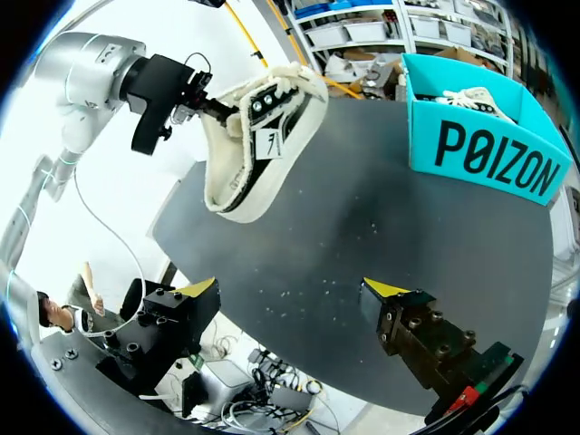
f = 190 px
Q: Is the point at <161, 251> or the point at <308, 272> the nearer one?
(A) the point at <161, 251> (B) the point at <308, 272>
A: B
Q: What's the distance to the point at <381, 310> from the camera position?
(A) 4.1 centimeters (B) 7.9 centimeters
A: B
Q: Check: the point at <192, 313> nearer than 4 centimeters to camera?
(A) Yes (B) No
A: B
